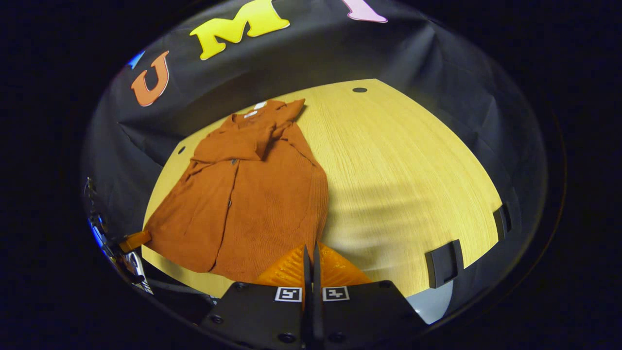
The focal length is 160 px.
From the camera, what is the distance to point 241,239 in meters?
0.217

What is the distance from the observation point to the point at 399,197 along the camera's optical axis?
0.697 ft

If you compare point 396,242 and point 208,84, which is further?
point 208,84

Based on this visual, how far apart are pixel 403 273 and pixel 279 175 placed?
0.277 m

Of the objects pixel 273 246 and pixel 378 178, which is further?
pixel 378 178

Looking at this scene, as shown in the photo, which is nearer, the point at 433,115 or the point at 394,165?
the point at 394,165

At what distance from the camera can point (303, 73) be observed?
0.483 metres

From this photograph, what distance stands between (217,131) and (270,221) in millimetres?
482

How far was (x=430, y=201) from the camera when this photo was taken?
7.57 inches

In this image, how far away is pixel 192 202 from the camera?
0.290 meters

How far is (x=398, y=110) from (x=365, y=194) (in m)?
0.322

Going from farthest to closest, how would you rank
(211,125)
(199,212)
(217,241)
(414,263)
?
(211,125), (199,212), (217,241), (414,263)

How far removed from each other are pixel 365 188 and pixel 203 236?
314 millimetres

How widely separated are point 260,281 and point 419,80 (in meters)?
0.921

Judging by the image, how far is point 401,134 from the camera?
0.290 m

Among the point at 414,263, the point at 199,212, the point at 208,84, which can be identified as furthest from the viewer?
the point at 208,84

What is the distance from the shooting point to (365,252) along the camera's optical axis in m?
0.179

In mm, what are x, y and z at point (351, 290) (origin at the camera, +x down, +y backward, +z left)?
(67, -60, -21)

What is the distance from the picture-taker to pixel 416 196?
204 mm

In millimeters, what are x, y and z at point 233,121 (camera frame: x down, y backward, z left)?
(-250, -500, 301)

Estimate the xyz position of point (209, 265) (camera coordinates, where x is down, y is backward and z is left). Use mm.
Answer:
(172, -185, 181)

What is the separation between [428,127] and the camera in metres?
0.284

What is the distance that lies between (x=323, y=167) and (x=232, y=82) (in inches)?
22.06
